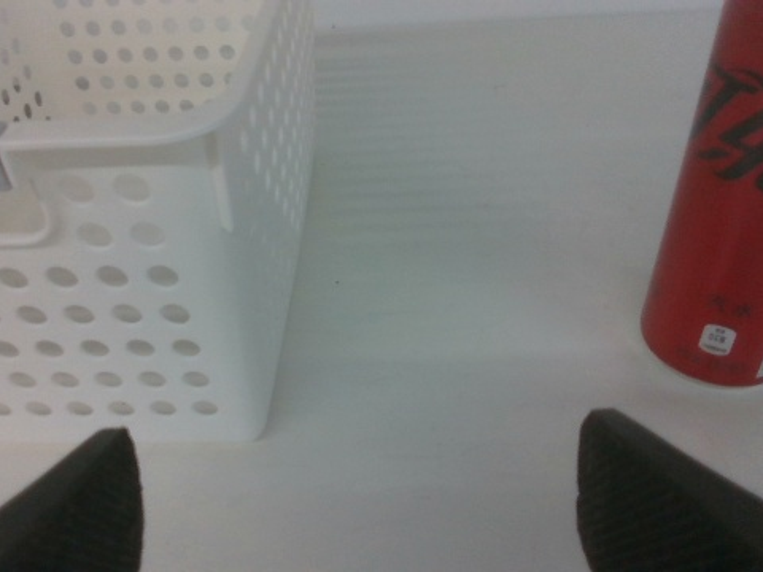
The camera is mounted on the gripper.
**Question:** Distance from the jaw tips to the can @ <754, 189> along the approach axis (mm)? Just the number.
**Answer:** 115

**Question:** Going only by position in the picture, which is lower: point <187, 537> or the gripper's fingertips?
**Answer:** point <187, 537>

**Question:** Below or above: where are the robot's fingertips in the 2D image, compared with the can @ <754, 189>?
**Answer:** below

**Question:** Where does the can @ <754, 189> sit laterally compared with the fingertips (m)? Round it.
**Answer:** 0.12 to the right

